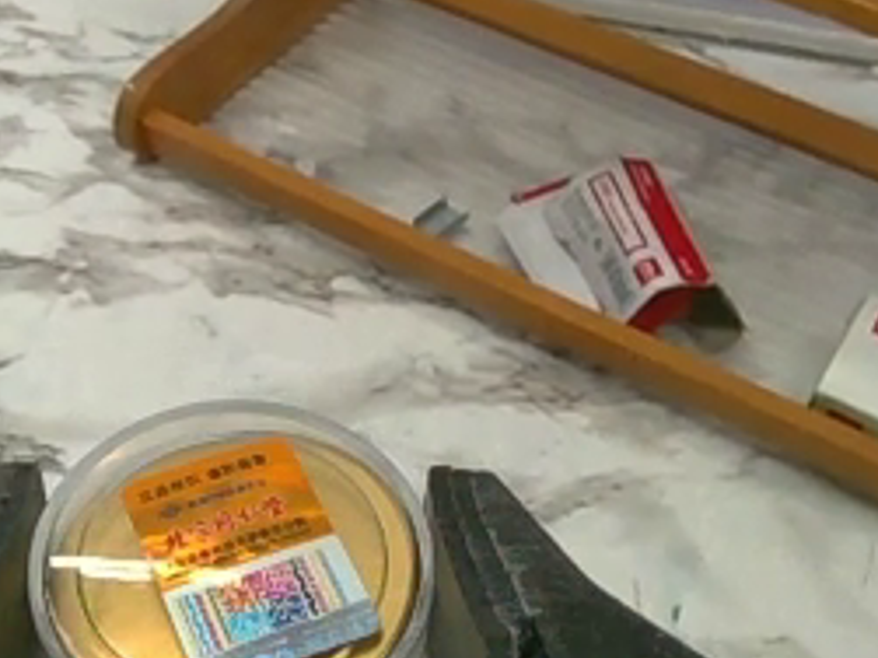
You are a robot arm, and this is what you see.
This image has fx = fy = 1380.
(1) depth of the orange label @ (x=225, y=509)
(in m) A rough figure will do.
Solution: 0.14 meters
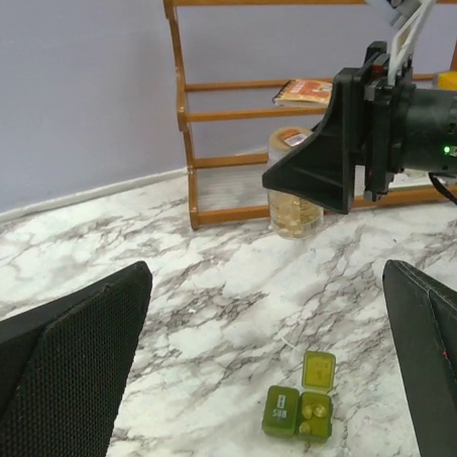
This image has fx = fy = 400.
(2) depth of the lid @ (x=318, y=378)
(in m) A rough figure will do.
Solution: 0.36 meters
